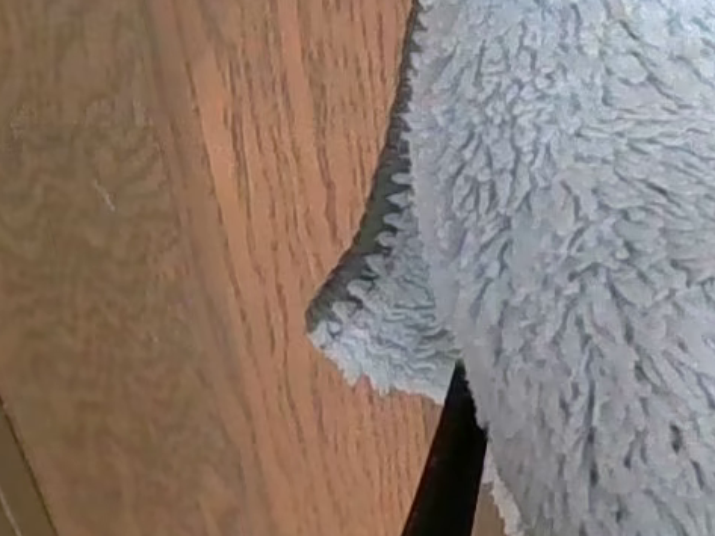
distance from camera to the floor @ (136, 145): 480 millimeters
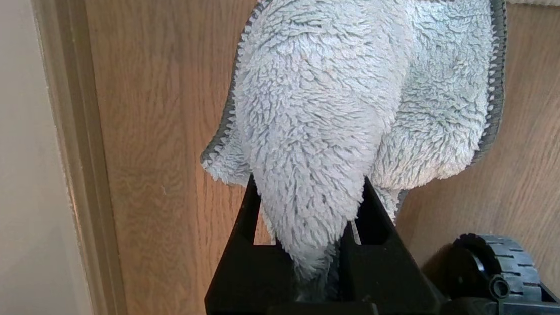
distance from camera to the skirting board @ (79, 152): 420 millimeters
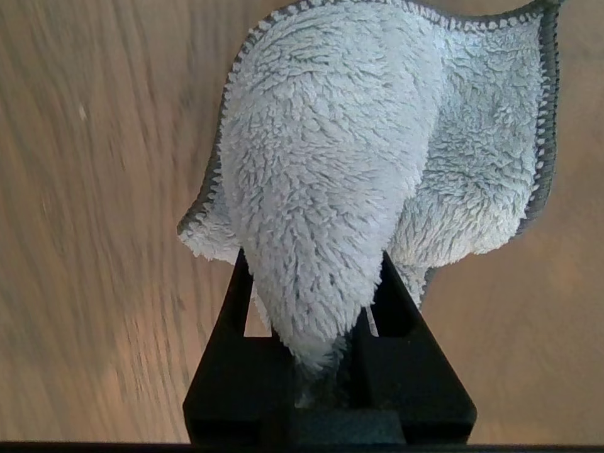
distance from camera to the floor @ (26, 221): 161 millimeters
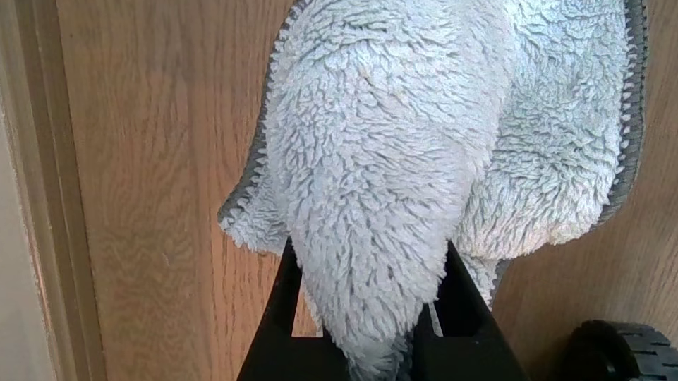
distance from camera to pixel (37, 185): 402 millimeters
